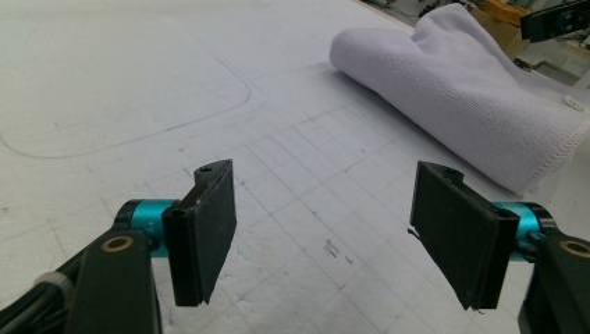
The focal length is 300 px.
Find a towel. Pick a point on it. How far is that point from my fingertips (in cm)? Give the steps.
Where the fingertips would meet: pixel (321, 186), depth ≈ 11.4 cm
Towel: pixel (472, 89), depth ≈ 20.6 cm
Forward = object depth − fingertip depth = 20.6 − 11.4 = 9.2 cm
Right of the fingertips ≈ 11.2 cm
Down from the fingertips ≈ -6.0 cm
Straight-line distance = √(forward² + right² + down²) = √(9.2² + 11.2² + (-6.0)²) = 15.7 cm
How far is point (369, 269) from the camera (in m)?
0.142
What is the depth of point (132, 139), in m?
0.164
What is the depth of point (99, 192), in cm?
13.6
